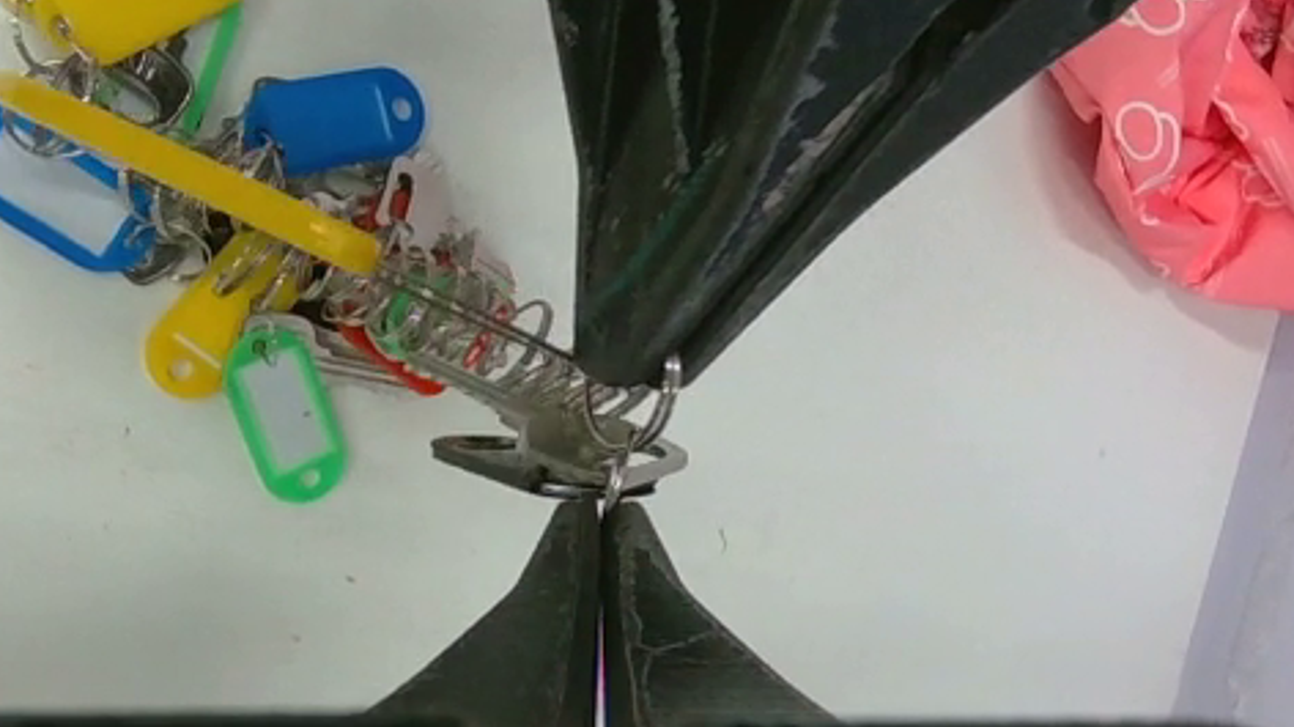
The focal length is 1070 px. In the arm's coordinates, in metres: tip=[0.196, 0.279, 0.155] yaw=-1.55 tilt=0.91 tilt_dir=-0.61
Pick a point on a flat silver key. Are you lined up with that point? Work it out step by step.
Flat silver key: at (538, 456)
Where the gripper would land if lowered vertically: (251, 377)
Offset right in the picture: about -0.002 m
Offset up in the picture: about 0.007 m (measured in the arm's xy plane; from this camera angle, the point appears below the landing spot)
Picture right, in the arm's axes = (cos(yaw), sin(yaw)) = (cos(-1.55), sin(-1.55)) = (0.021, -1.000)
Picture up, in the arm's axes = (-sin(yaw), cos(yaw)) = (1.000, 0.021)
Move = offset right * picture right + offset up * picture up = -0.002 * (0.021, -1.000) + 0.007 * (1.000, 0.021) = (0.007, 0.002) m
Target = tip + move = (0.196, 0.279) + (0.007, 0.002) = (0.203, 0.281) m
Distance to move = sqrt(0.007^2 + 0.002^2) = 0.007 m
Lined up (within 0.02 m)? 0.007 < 0.02, so yes
